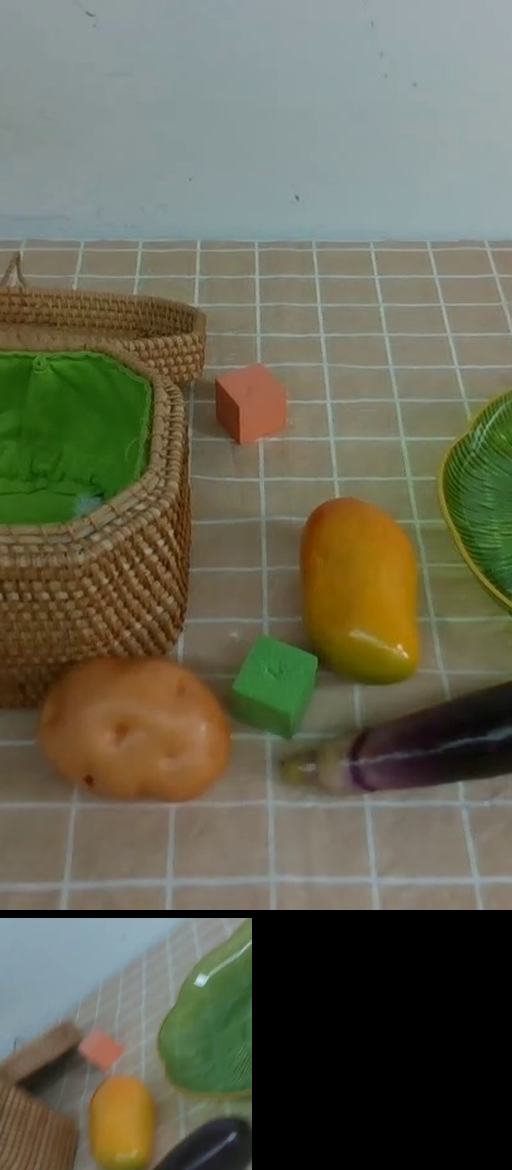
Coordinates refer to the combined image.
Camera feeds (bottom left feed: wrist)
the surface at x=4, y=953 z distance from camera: 81.5 cm
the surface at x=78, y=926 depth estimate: 79.9 cm
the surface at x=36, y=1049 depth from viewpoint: 56.0 cm
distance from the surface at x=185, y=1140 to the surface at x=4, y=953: 53.1 cm
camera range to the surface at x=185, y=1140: 38.5 cm
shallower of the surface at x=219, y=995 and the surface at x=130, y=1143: The surface at x=130, y=1143
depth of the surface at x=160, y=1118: 47.7 cm
